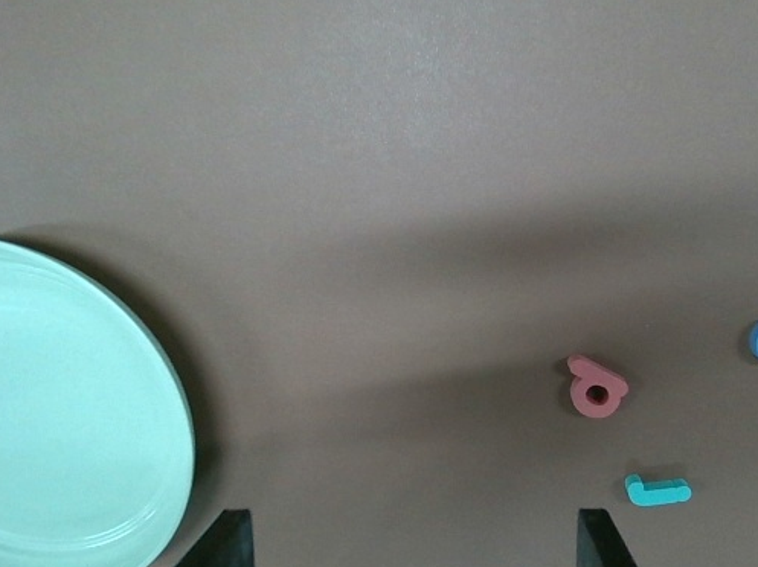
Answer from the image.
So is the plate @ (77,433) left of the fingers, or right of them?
The answer is left.
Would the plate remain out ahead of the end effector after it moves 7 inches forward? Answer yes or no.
no
